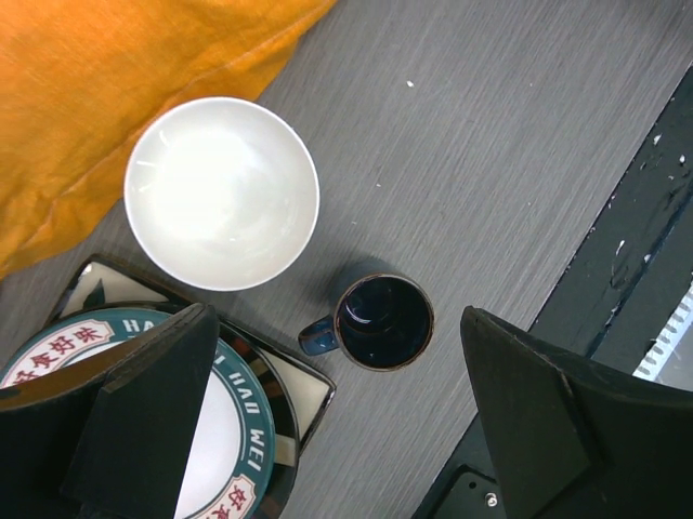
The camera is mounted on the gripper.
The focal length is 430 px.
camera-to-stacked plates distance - 0.317 metres
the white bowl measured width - 0.118 metres
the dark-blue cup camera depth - 0.320 metres
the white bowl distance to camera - 0.307 metres
